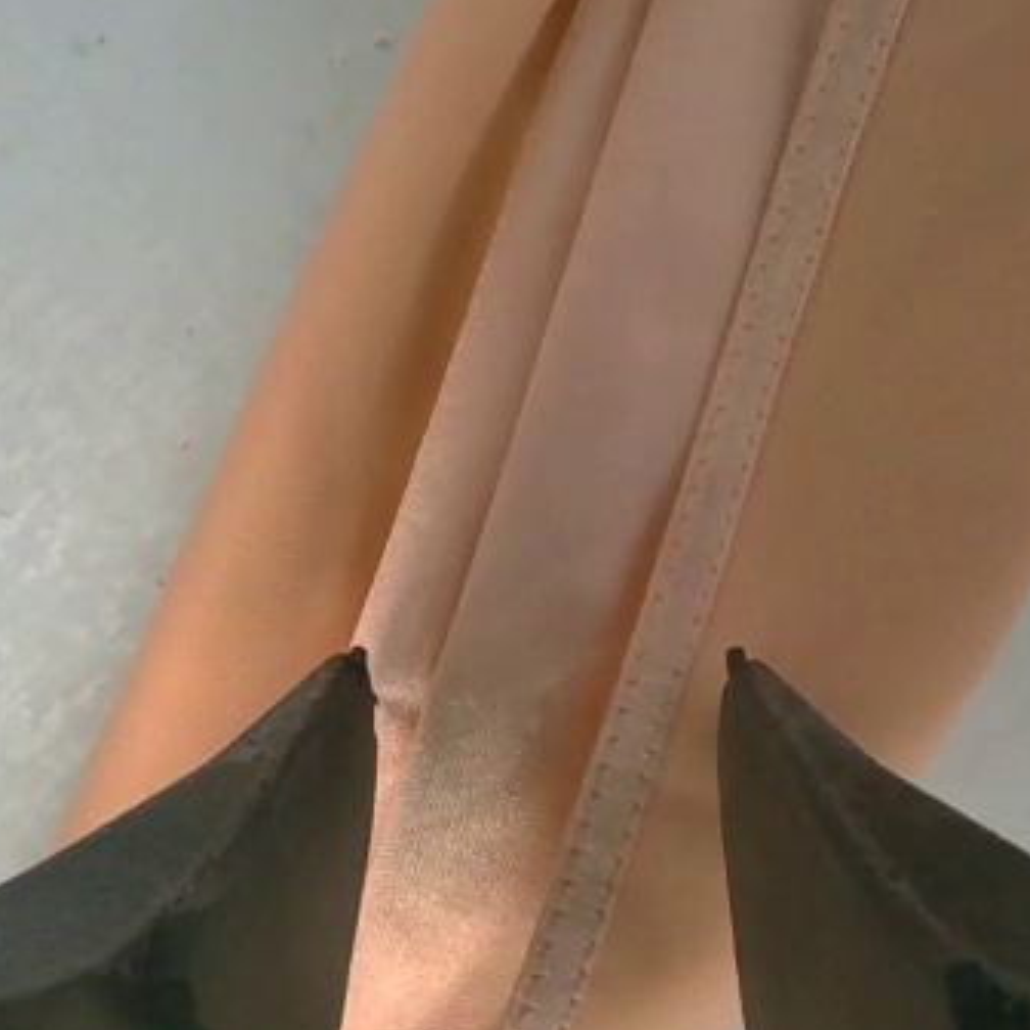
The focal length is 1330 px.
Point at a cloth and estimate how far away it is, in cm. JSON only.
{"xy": [777, 209], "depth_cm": 14.6}
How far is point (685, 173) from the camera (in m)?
0.144
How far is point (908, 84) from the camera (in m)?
0.145
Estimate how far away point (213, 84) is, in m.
0.153
